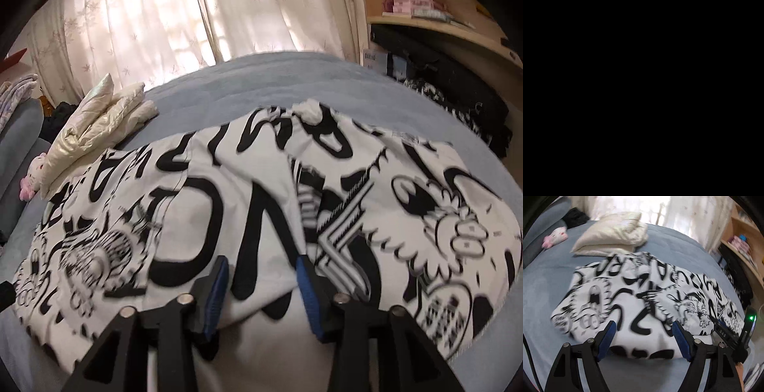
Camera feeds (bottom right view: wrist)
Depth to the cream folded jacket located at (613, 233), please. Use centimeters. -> 25.1 cm
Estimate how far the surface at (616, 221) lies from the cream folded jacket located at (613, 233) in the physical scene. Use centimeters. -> 6.5 cm
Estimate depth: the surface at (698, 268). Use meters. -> 0.386 m
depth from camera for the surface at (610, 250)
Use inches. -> 11.2 in
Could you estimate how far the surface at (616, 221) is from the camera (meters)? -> 0.247 m
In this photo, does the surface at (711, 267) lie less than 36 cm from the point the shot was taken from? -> No
